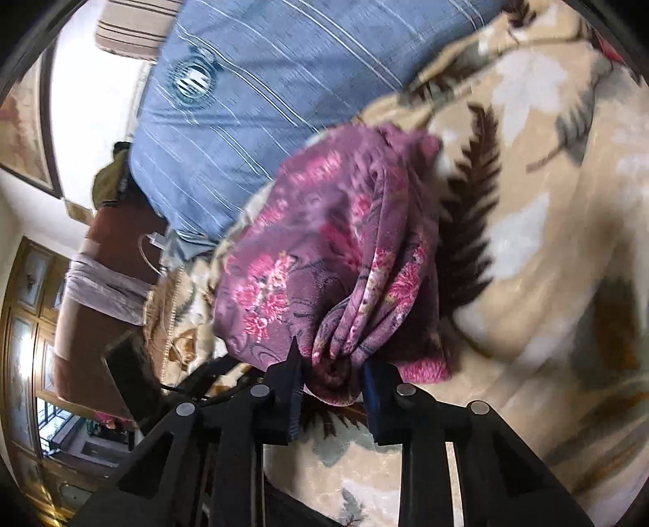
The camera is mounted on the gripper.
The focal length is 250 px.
[INFO] sensor-to-point [248, 375] distance (centimeters): 18.0
[INFO] point [465, 314] vs point [408, 252] depth delta (centimeters): 2.5
[INFO] camera range to point [281, 94] (centimeters): 29.7
[INFO] camera depth of point [213, 95] (centimeters): 31.9
[INFO] closer to camera (point [263, 388] vs point [352, 369]): point [263, 388]
[INFO] straight-line distance point [281, 94] to point [408, 252] (centimeters): 34.2
